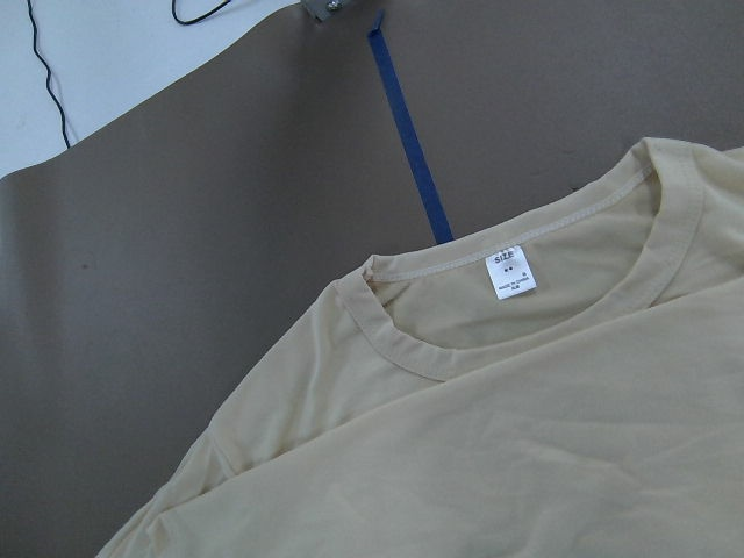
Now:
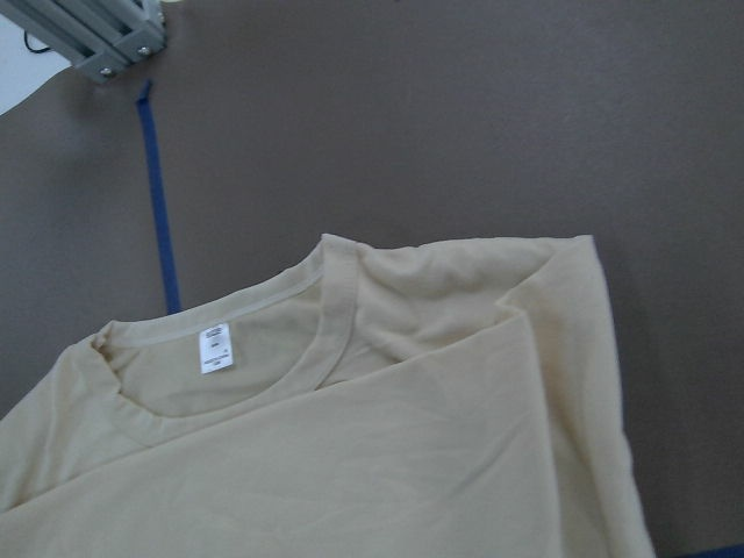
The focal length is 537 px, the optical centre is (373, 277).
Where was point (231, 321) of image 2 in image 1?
[525, 243]
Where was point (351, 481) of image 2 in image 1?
[717, 400]
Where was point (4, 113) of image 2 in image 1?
[205, 62]
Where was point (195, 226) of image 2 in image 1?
[460, 150]
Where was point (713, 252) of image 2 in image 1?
out of view
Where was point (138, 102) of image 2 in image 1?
[370, 34]
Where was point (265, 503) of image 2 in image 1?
[604, 432]
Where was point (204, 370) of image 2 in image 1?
[499, 296]
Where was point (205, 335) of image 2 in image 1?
[493, 260]
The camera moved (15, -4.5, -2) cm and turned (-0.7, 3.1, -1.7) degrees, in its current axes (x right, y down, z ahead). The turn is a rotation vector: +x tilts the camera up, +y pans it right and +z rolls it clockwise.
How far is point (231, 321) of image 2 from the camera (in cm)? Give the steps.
Match in image 1: (525, 243)
Lens distortion: small
Without the rotation = (525, 243) rotated by (0.7, -3.1, 1.7) degrees = (495, 241)
Shift in x = 495 - 231 = 264 px
Pixels from centre = 495 - 373 = 122 px
Depth = (focal length · move right - pixels from centre · move ahead) / shift = (537 · 15 - 122 · (-2)) / 264 = (8055 - (-244)) / 264 = 8299 / 264 = 31.4 cm
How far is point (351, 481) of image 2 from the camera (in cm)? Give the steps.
Match in image 1: (717, 400)
Lens distortion: small
Without the rotation = (717, 400) rotated by (0.7, -3.1, 1.7) degrees = (673, 399)
Shift in x = 673 - 351 = 322 px
Pixels from centre = 673 - 373 = 300 px
Depth = (focal length · move right - pixels from centre · move ahead) / shift = (537 · 15 - 300 · (-2)) / 322 = (8055 - (-600)) / 322 = 8655 / 322 = 26.9 cm
